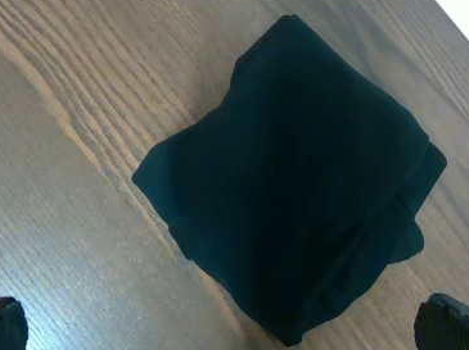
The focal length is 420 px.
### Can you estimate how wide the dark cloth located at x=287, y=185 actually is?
18.7 cm.

